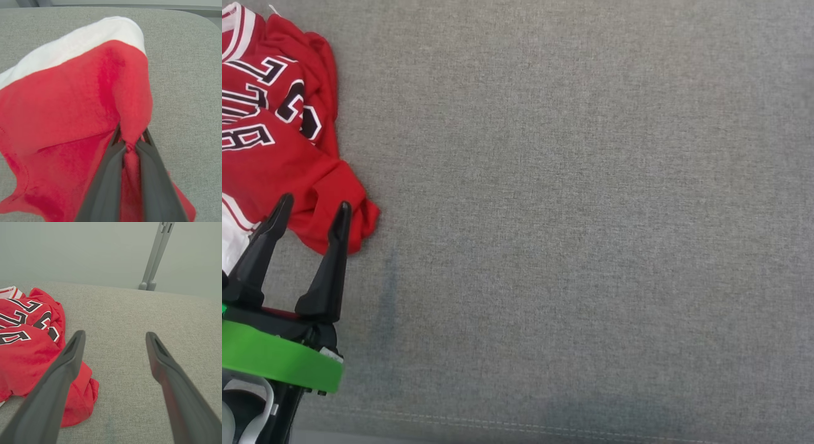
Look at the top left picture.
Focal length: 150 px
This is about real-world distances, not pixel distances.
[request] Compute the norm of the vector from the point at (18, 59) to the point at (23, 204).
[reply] About 14.7 centimeters.
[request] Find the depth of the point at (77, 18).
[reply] About 18.6 centimeters.
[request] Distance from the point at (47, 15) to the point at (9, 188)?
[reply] About 19.3 centimeters.
